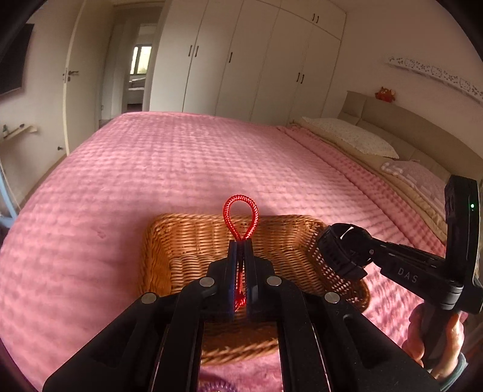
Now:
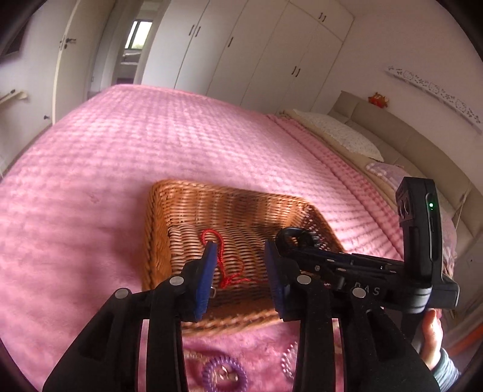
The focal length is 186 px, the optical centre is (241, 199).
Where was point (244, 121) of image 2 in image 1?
[252, 137]
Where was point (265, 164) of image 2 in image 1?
[273, 181]
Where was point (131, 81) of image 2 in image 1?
[140, 107]
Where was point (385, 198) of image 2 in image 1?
[404, 198]
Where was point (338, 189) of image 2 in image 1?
[354, 195]
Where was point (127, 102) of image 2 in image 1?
[133, 131]
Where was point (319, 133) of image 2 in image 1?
[331, 138]
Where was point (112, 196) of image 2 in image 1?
[118, 230]
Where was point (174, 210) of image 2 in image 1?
[174, 242]
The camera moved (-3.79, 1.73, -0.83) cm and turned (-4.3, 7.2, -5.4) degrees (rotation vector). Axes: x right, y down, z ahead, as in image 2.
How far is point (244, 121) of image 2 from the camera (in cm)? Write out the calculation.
Match in image 1: (252, 137)
Lens distortion: too large to triangulate
Estimated depth ~ 88.9 cm
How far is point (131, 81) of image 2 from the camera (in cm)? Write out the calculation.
Match in image 1: (140, 107)
Lens distortion: too large to triangulate
Estimated depth ~ 290.8 cm
